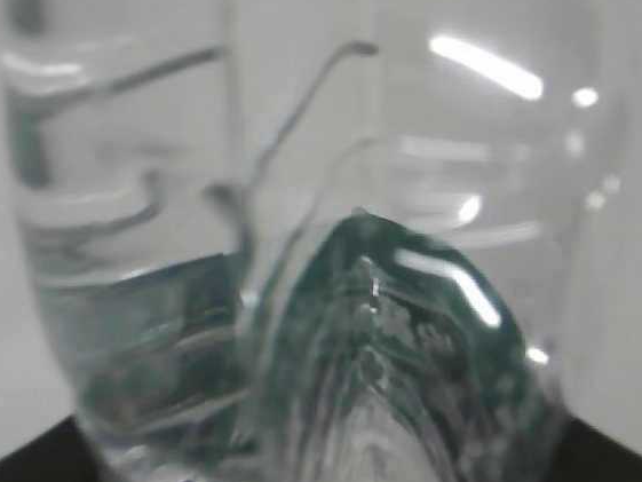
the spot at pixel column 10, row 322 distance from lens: 0.318 m
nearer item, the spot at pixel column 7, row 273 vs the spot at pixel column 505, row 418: The spot at pixel column 505, row 418
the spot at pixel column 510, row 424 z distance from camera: 0.082 m
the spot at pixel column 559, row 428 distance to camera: 0.080 m
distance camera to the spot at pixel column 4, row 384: 0.316 m
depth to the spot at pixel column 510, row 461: 0.075 m
